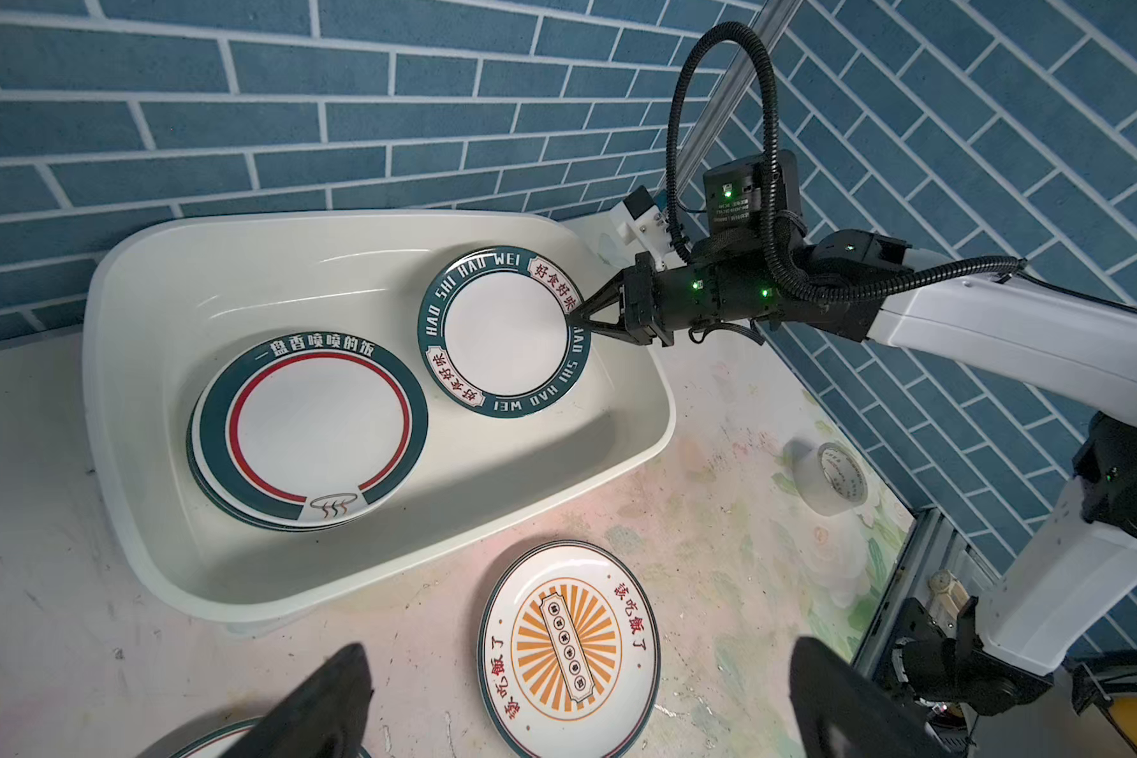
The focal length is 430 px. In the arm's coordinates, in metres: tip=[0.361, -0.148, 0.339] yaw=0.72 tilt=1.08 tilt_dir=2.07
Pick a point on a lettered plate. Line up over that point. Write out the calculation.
Lettered plate: pixel (307, 432)
Going straight down, the gripper lands at: (421, 697)
Offset right in the image ~ -0.135 m
Offset up in the image ~ 0.190 m
Image right, in the arm's axes = (cos(yaw), sin(yaw)) = (cos(0.72), sin(0.72)) = (0.752, 0.659)
Image up, in the arm's axes = (-sin(yaw), cos(yaw)) = (-0.659, 0.752)
Move = offset right * image right + offset up * image up = -0.135 * (0.752, 0.659) + 0.190 * (-0.659, 0.752) = (-0.227, 0.054) m
Goal = tip + move = (0.361, -0.148) + (-0.227, 0.054) = (0.134, -0.094) m
Length of the move = sqrt((-0.227)**2 + 0.054**2) = 0.233 m
Lined up before the move (within 0.02 m)? 0.233 >= 0.02, so no
